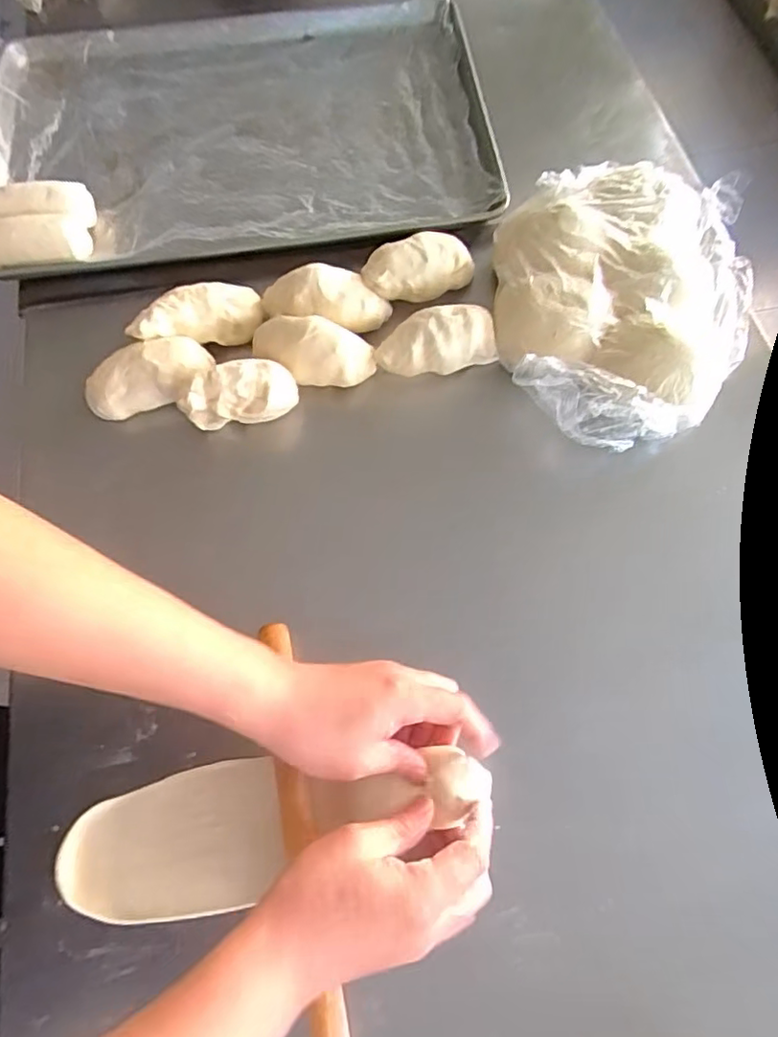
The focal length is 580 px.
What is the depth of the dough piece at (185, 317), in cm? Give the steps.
Edge pixels: (141, 311), (263, 321)
Real span ~ 12.2 cm
Apparent span = sqrt((263 - 141)**2 + (321 - 311)**2) = 122 px
Distance = focal length * real span / apparent span = 580 * 12.2 / 122 = 58.0 cm
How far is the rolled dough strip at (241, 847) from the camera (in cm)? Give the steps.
Edge pixels: (54, 883), (490, 773)
Real span ~ 32.9 cm
Apparent span = sqrt((490 - 54)**2 + (883 - 773)**2) = 450 px
Distance = focal length * real span / apparent span = 580 * 32.9 / 450 = 42.4 cm
